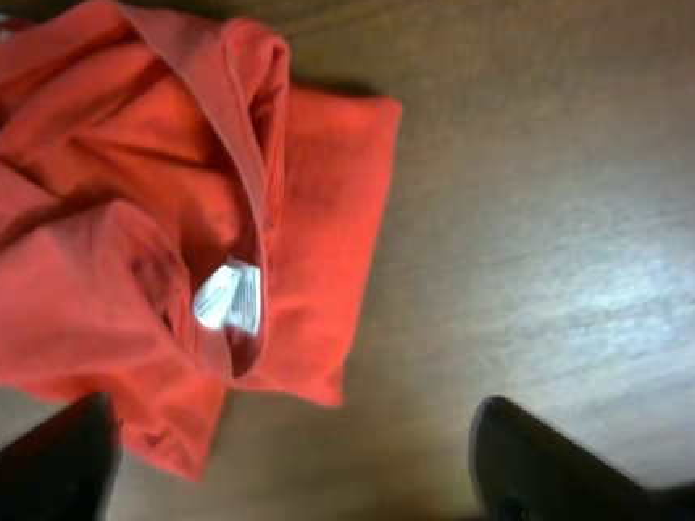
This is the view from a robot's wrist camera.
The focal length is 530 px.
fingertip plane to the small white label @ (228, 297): 5 in.
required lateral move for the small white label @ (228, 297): Left.
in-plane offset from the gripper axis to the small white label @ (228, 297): 1 in left; 2 in down.
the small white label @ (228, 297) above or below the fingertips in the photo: Above.
